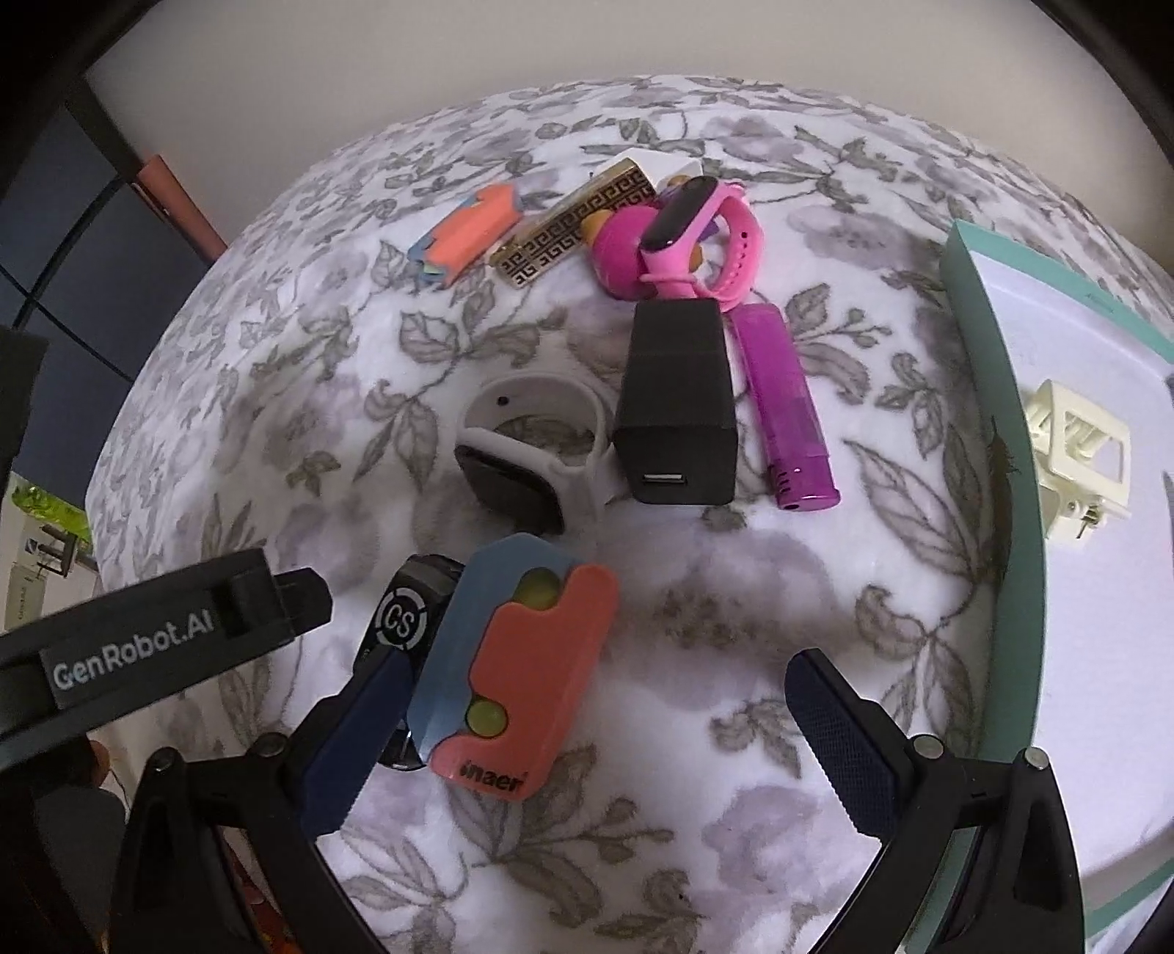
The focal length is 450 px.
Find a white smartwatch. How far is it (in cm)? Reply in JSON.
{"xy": [527, 453], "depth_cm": 11.9}
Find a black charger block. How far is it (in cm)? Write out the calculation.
Pixel: (679, 410)
Endpoints: (618, 402), (734, 402)
Apparent size = 734 - 618 = 116 px
Real size ≈ 2.8 cm
Depth = focal length · real size / apparent size = 450 · 2.8 / 116 = 10.9 cm
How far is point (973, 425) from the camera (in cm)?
12.2
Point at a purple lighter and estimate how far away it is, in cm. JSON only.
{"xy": [789, 410], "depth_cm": 13.2}
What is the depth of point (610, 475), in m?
0.13
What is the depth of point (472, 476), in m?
0.14
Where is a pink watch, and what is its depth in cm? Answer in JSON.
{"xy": [696, 227], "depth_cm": 12.5}
